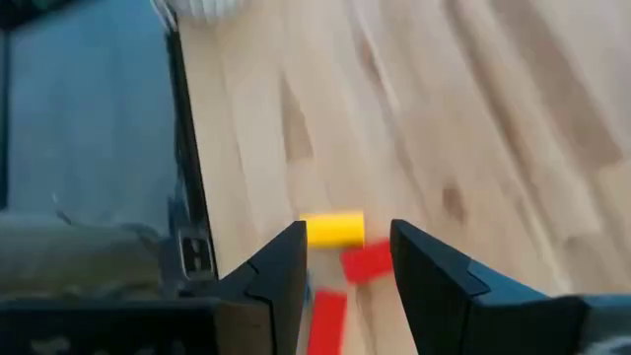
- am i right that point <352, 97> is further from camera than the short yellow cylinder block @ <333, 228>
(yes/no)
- yes
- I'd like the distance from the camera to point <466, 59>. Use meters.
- 0.335m
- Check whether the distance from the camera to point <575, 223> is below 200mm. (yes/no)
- no
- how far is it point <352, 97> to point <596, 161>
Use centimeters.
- 23.7cm
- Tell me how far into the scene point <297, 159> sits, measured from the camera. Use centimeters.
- 35.0cm
